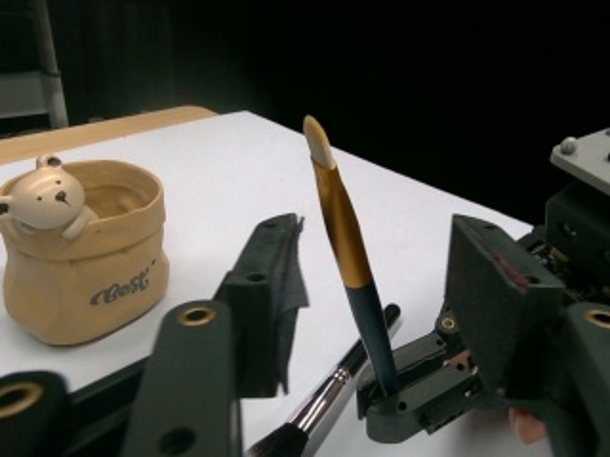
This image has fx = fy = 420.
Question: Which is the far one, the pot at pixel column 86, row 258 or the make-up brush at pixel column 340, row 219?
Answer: the pot

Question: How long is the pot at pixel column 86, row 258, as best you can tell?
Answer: approx. 0.102 meters

